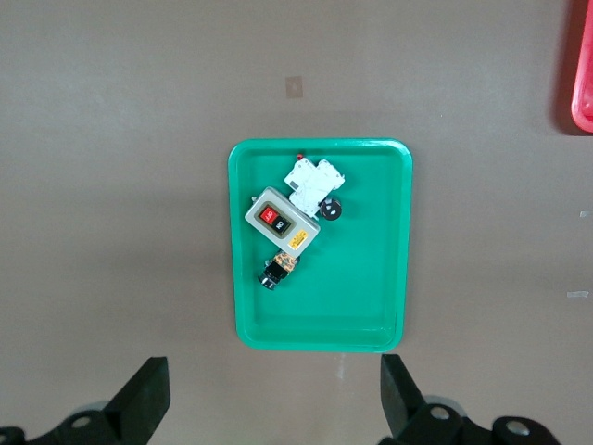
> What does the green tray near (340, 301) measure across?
Around 26.0 cm.
